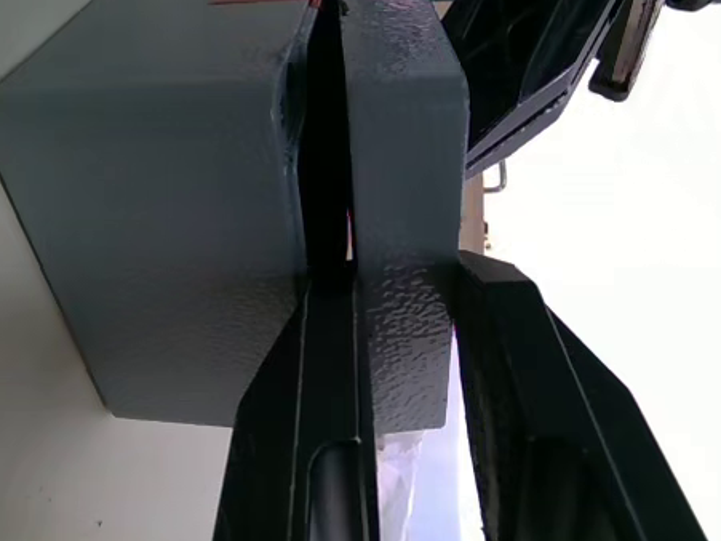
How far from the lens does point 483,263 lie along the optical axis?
0.096 m

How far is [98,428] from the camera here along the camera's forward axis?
0.121 meters

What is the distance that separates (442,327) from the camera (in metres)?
0.103

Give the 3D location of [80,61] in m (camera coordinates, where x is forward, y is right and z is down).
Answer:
(0.084, -0.040, -0.030)

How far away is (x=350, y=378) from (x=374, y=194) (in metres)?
0.027

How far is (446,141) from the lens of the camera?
0.269ft

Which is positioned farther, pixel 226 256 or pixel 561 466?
pixel 226 256

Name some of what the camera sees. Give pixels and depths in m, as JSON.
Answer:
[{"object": "lid", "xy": [403, 98], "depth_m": 0.078}, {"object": "box", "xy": [165, 178], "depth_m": 0.082}]

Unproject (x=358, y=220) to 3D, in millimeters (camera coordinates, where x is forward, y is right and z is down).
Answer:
(88, 0, -7)

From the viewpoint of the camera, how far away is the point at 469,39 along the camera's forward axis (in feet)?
0.365

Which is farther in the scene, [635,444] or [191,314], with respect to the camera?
[191,314]

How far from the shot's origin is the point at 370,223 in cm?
8.8

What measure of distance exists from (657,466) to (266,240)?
5.4 centimetres

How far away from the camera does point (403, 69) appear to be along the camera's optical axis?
0.263 ft

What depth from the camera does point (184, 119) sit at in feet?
0.252

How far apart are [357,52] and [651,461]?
6.0 centimetres

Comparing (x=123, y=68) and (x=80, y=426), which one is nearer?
(x=123, y=68)
